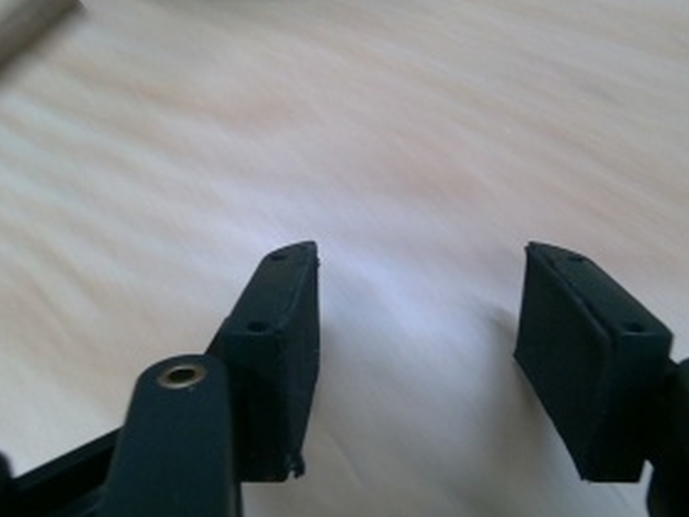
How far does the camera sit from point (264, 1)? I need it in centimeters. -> Roughly 16.6 cm.
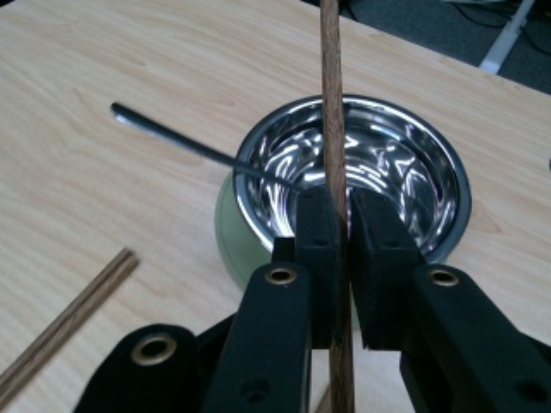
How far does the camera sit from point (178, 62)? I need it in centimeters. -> Roughly 35.4 cm.
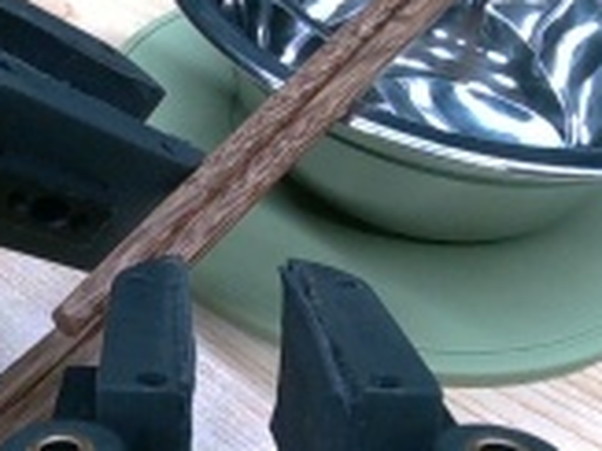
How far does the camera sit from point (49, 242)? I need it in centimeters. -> Roughly 11.3 cm.
